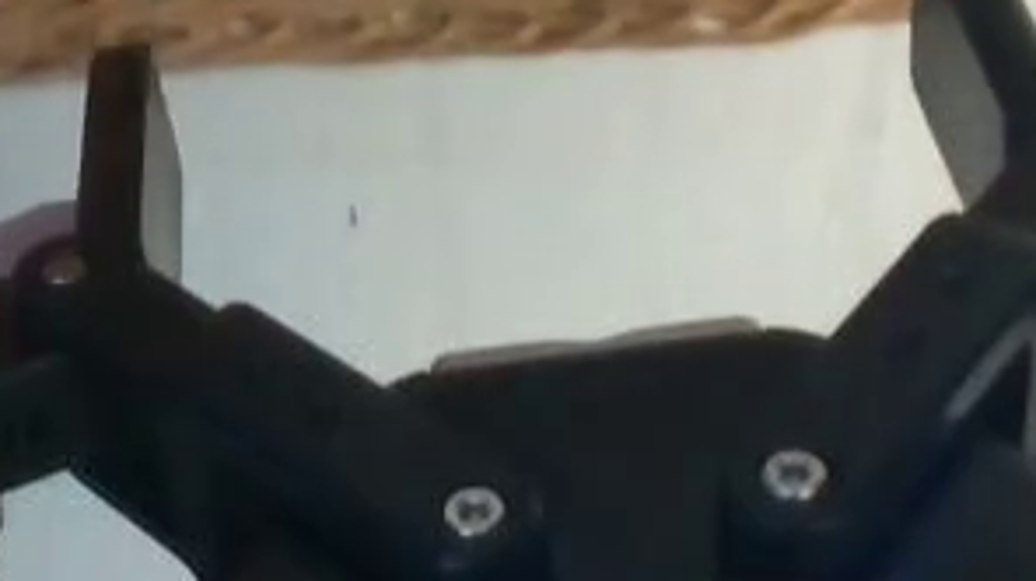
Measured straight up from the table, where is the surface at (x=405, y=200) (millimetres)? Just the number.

0

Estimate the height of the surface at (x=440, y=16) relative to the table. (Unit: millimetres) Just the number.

60

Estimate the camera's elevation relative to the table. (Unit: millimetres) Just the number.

328

